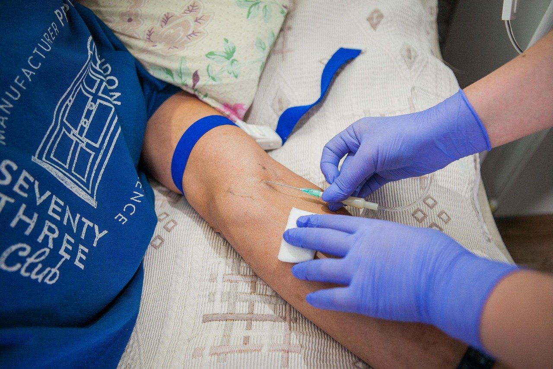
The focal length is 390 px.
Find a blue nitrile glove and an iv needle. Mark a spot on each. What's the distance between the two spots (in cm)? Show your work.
Blue nitrile glove: pixel (396, 272), depth ≈ 35.6 cm
Iv needle: pixel (346, 201), depth ≈ 44.4 cm
Difference across the image ≈ 6.8 cm
Depth difference = 44.4 - 35.6 = 8.8 cm
Straight-line distance = √(difference across the image² + depth difference²) = √(6.8² + 8.8²) = 11.1 cm
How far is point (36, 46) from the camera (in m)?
0.393
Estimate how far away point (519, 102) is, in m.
0.412
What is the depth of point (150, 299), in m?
0.441
